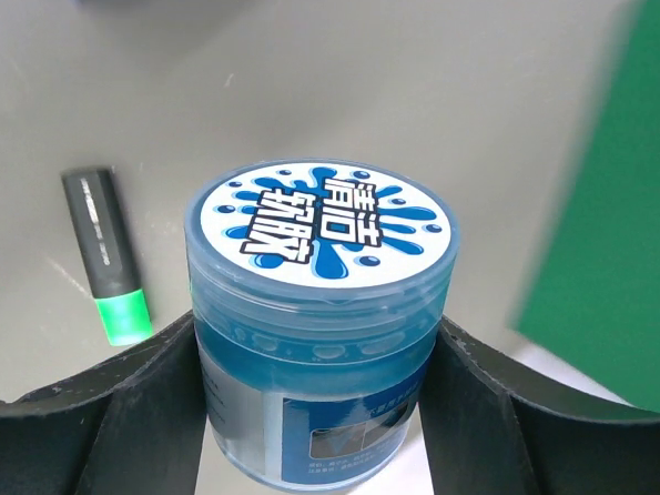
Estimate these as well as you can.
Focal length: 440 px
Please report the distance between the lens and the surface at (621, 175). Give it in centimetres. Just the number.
32.6
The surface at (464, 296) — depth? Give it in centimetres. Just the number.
37.5
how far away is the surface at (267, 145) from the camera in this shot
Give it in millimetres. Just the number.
275
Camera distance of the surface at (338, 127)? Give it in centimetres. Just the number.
28.8
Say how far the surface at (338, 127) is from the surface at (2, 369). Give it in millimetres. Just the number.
258
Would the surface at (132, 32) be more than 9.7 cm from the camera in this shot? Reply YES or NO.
YES
